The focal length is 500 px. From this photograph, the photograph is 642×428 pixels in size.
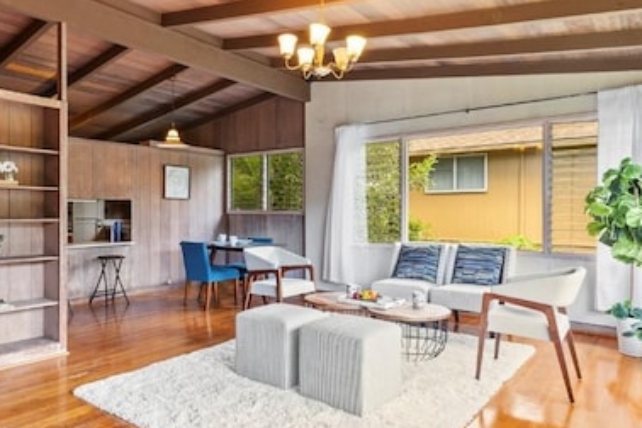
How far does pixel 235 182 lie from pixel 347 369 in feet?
18.1

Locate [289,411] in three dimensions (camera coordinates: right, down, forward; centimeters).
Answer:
(-20, 116, 291)

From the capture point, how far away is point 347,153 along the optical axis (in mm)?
6565

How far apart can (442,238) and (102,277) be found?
448 cm

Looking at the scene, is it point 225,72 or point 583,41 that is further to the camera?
point 225,72

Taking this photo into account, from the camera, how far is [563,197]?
5.37 meters

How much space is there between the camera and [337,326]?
3136mm

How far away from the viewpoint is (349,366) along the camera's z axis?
2961mm

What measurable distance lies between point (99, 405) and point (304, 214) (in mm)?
4467

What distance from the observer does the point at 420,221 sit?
644 cm

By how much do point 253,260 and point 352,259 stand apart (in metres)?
1.52

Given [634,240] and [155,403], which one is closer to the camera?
[155,403]

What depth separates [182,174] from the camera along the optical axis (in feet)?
24.5

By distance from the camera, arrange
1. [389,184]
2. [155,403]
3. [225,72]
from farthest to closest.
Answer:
[389,184], [225,72], [155,403]

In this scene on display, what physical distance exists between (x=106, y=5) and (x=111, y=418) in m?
3.37

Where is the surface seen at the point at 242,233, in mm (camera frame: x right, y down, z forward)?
(-1302, 316, 7929)

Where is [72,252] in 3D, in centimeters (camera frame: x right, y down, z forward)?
(-326, 50, 619)

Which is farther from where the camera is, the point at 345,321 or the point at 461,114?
the point at 461,114

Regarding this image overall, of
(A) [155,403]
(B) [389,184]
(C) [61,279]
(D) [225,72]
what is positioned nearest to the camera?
(A) [155,403]

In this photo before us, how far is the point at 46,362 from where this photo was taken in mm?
3736

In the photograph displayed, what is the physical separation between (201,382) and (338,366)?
1.01 m

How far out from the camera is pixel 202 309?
5.81 metres

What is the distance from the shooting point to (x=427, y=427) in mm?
2786
